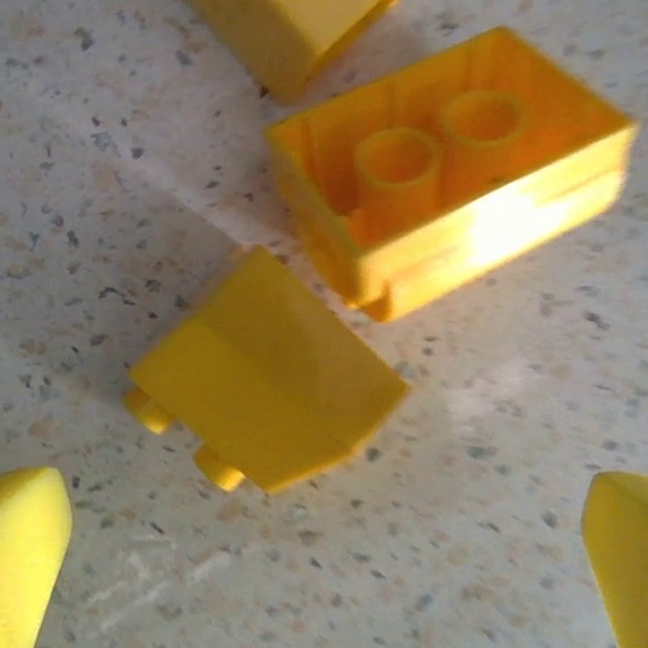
Q1. Need to align with the yellow lego seen at column 425, row 177: what's my horizontal and vertical correction in millimeters?
A1. 14 to the right / 48 up

Q2. What's the range from the camera to the yellow lego seen at column 425, row 177 in millimeters?
A2. 86

